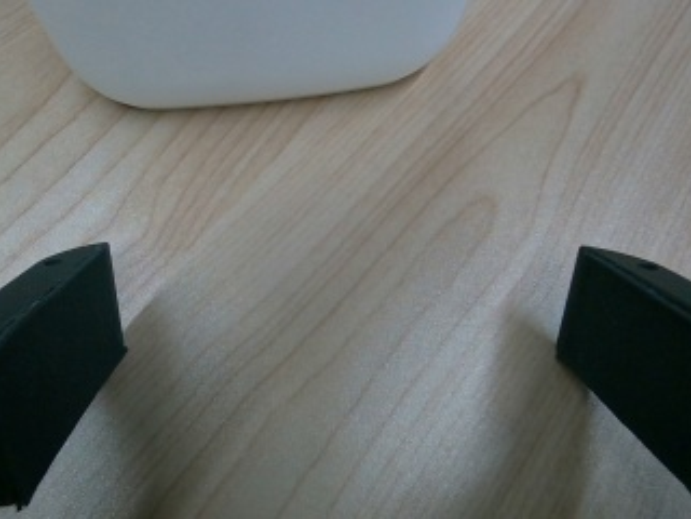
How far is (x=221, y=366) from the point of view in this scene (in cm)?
9.5

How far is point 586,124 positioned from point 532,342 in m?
0.064

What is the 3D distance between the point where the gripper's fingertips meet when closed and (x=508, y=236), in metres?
0.040

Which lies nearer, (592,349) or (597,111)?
(592,349)

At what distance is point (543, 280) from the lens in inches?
4.30

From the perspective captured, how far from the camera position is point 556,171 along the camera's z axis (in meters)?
0.122

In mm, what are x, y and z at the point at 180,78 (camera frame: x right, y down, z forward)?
(-40, -44, 110)

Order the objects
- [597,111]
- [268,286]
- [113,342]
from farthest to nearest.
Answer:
[597,111], [268,286], [113,342]

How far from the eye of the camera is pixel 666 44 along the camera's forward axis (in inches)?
5.66

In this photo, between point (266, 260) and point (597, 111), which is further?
point (597, 111)

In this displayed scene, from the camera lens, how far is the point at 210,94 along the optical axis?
11.6cm

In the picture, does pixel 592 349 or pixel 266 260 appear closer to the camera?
pixel 592 349

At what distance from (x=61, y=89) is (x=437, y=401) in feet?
0.406

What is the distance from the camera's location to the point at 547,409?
97 mm

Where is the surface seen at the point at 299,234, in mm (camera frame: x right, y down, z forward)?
(-11, -6, 109)

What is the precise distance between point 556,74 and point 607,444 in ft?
0.316

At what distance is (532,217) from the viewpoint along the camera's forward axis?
0.116 meters

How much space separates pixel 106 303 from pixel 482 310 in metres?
0.076

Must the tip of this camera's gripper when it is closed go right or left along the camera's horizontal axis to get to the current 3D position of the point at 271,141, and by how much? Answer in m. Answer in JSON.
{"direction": "left", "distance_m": 0.018}

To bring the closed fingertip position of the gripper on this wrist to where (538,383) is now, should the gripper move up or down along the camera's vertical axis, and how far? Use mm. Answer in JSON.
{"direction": "down", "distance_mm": 19}

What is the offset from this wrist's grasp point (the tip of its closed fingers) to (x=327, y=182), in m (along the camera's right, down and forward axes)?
(-0.004, -0.025, 0.002)

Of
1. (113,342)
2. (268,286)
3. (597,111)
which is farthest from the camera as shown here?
(597,111)

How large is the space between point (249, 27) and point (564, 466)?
0.365ft

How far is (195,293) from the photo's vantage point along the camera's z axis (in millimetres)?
101

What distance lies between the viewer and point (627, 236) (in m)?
0.116

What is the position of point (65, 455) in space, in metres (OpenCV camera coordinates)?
(-0.054, 0.038, 0.085)

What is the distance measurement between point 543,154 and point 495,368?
0.058 meters
